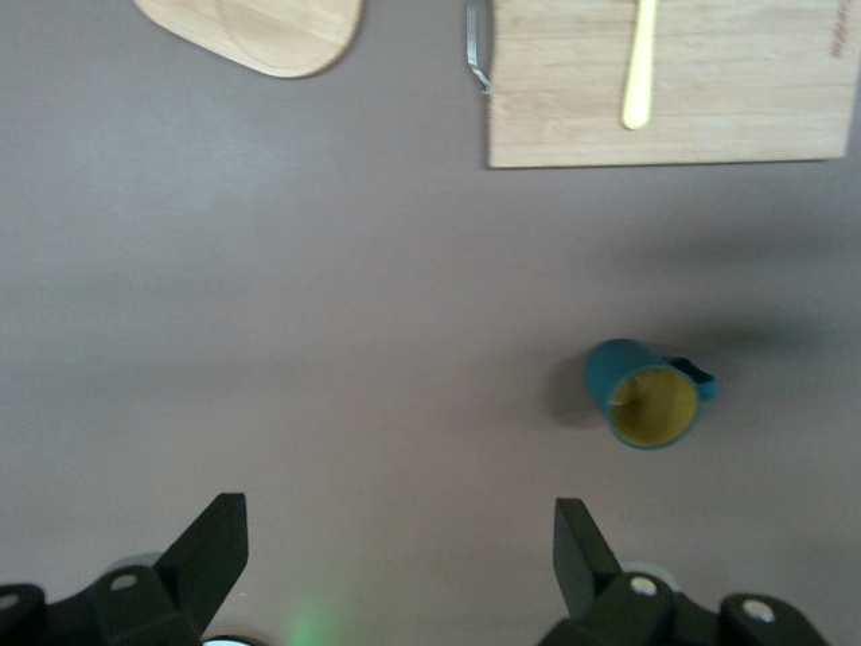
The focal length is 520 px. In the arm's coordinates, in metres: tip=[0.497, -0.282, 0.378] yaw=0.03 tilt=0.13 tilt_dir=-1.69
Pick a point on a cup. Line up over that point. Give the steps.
Cup: pixel (647, 393)
Going straight down, the gripper lands at: (432, 308)
Gap right in the picture ≈ 0.219 m
Gap up in the picture ≈ -0.089 m
Picture right, in the arm's axes = (cos(yaw), sin(yaw)) = (cos(0.03), sin(0.03)) = (1.000, 0.030)
Picture up, in the arm's axes = (-sin(yaw), cos(yaw)) = (-0.030, 1.000)
Move = gap right × picture right + gap up × picture up = 0.219 × (1.000, 0.030) + (-0.089) × (-0.030, 1.000) = (0.222, -0.082) m
Target = tip + move = (0.497, -0.282) + (0.222, -0.082) = (0.719, -0.364) m
Length of the move = √(0.222² + (-0.082)²) = 0.237 m
Already lined up (within 0.02 m)? 0.237 ≥ 0.02, so no
